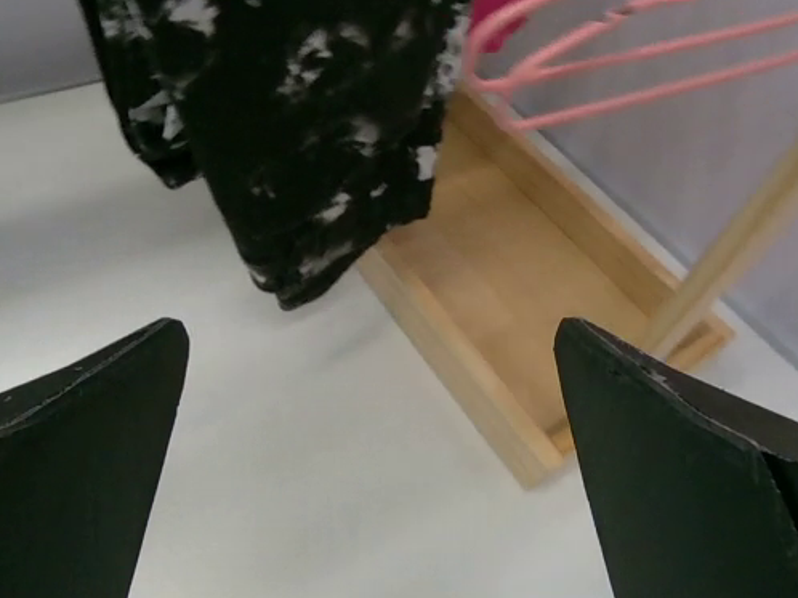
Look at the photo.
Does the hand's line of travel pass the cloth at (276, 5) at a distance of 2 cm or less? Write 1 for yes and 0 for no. 0
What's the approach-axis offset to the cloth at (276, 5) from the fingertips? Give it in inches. About 7.4 in.
